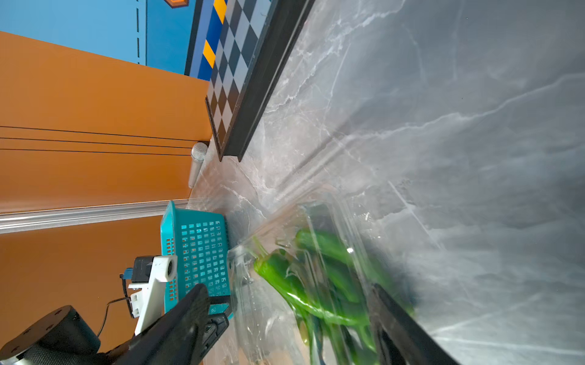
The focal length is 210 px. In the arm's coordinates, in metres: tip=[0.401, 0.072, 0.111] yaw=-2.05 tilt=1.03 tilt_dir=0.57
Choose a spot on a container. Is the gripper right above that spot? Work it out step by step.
Container: pixel (301, 322)
Spot straight below the gripper: (398, 251)
Error right in the picture ≈ -0.088 m
Error up in the picture ≈ -0.093 m
Picture right, in the arm's axes = (cos(yaw), sin(yaw)) = (cos(-2.05), sin(-2.05)) = (-0.461, -0.887)
Picture up, in the arm's axes = (-sin(yaw), cos(yaw)) = (0.887, -0.461)
Move = error right * picture right + error up * picture up = -0.088 * (-0.461, -0.887) + (-0.093) * (0.887, -0.461) = (-0.042, 0.121) m
Target = tip + move = (0.401, 0.072) + (-0.042, 0.121) = (0.359, 0.193) m
Length of the move = sqrt((-0.042)^2 + 0.121^2) = 0.128 m
Lined up (within 0.02 m)? 0.128 >= 0.02, so no
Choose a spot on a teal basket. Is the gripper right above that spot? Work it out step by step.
Teal basket: pixel (193, 237)
Spot straight below the gripper: (398, 251)
Error right in the picture ≈ -0.348 m
Error up in the picture ≈ -0.063 m, ignoring height (the point only appears above the landing spot because of the viewpoint)
Picture right, in the arm's axes = (cos(yaw), sin(yaw)) = (cos(-2.05), sin(-2.05)) = (-0.461, -0.887)
Picture up, in the arm's axes = (-sin(yaw), cos(yaw)) = (0.887, -0.461)
Move = error right * picture right + error up * picture up = -0.348 * (-0.461, -0.887) + (-0.063) * (0.887, -0.461) = (0.105, 0.338) m
Target = tip + move = (0.401, 0.072) + (0.105, 0.338) = (0.506, 0.410) m
Length of the move = sqrt(0.105^2 + 0.338^2) = 0.354 m
Lined up (within 0.02 m)? 0.354 >= 0.02, so no
